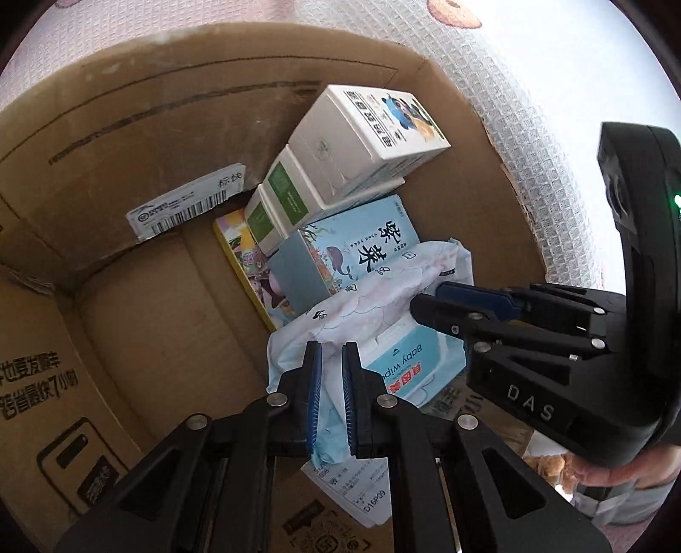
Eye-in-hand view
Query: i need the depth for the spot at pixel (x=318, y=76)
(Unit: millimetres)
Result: 109 mm
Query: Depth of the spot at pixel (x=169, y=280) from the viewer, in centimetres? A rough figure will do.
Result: 19 cm
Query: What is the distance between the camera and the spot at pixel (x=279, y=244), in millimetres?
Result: 186 mm
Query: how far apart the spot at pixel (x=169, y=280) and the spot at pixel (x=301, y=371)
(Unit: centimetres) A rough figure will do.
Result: 17 cm
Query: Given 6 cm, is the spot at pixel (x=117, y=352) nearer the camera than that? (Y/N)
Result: N
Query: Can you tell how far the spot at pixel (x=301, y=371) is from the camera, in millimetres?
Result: 93 mm
